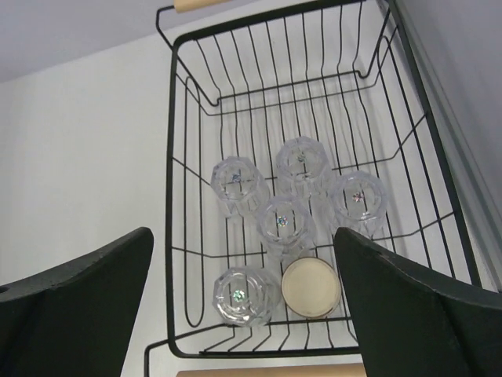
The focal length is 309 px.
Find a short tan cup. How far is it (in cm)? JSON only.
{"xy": [311, 286], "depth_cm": 34.2}
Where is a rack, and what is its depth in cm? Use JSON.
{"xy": [169, 204], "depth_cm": 37.2}
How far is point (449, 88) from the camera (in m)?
0.48
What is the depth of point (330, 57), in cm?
55.2
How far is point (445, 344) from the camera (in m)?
0.06
